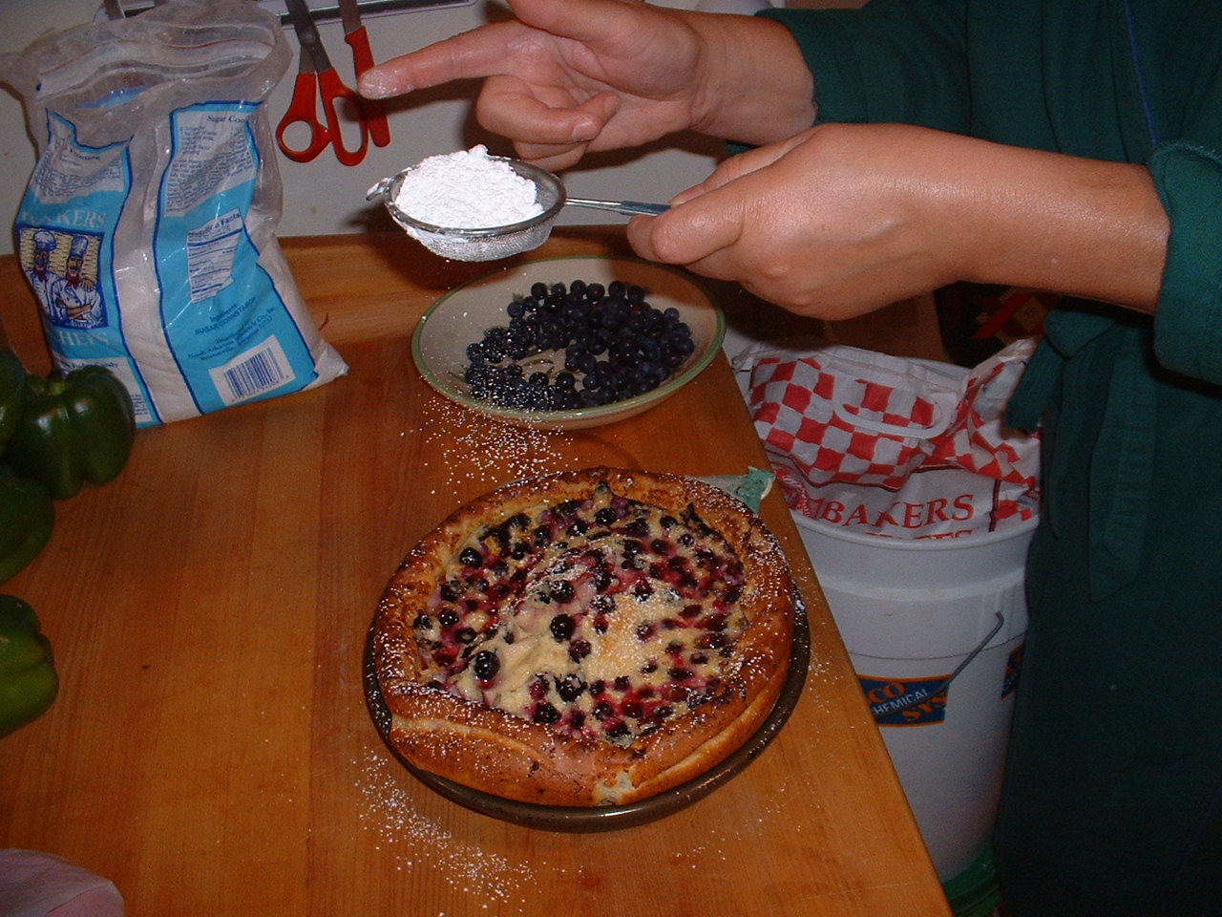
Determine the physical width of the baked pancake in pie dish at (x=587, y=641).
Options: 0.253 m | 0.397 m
0.253 m
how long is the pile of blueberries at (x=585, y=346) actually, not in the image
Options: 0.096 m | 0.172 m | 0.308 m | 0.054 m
0.172 m
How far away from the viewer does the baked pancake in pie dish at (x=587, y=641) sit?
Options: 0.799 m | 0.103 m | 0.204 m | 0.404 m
0.799 m
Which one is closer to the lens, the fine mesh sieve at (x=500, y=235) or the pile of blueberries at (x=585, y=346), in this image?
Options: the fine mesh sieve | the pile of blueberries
the fine mesh sieve
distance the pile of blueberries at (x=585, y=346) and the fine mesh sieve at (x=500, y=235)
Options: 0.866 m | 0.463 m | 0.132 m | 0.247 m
0.247 m
